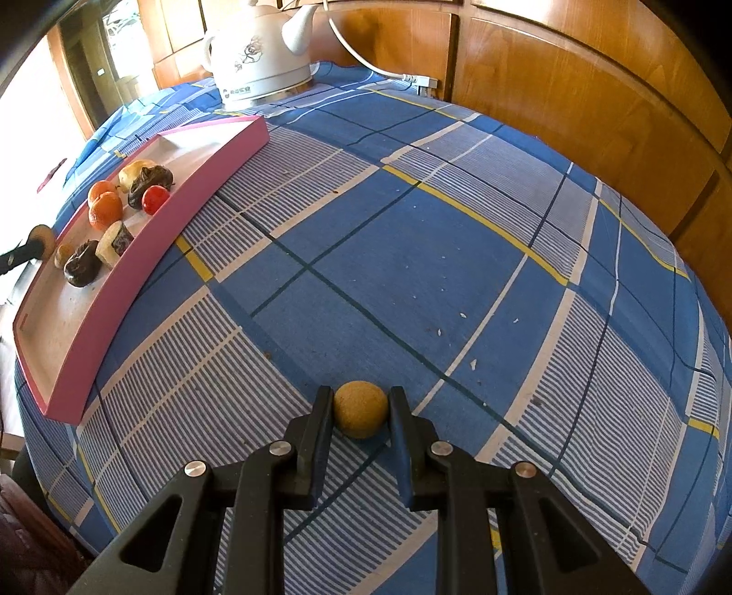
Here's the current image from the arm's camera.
Q1. Say which is more distant from the camera: the spot at 366,401 or the spot at 244,315.
A1. The spot at 244,315.

Q2. What's the camera's distance to the spot at 372,225? Write numbers in words.
A2. Seventeen centimetres.

Q3. Out of the spot at 406,547 and the spot at 314,309, which is closer in?
A3. The spot at 406,547.

Q4. Tell me the distance between the camera and the spot at 412,539. Write numbers in words.
A4. Nine centimetres.

Q5. Please estimate how far the spot at 366,401 lies from the spot at 314,309. Write numbers in words.
A5. Six centimetres.

Q6. Along the viewing direction, how far away is the spot at 383,446? Write numbers in words.
A6. Eleven centimetres.

